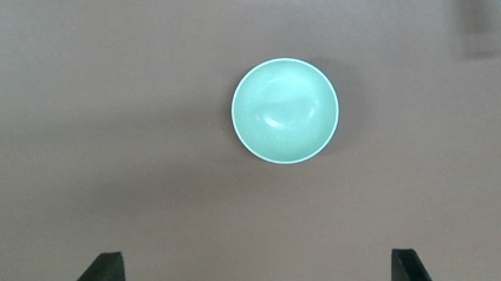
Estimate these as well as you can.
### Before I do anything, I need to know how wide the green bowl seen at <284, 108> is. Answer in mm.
I'd say 137 mm.

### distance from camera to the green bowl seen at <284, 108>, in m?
I'd estimate 0.617 m.

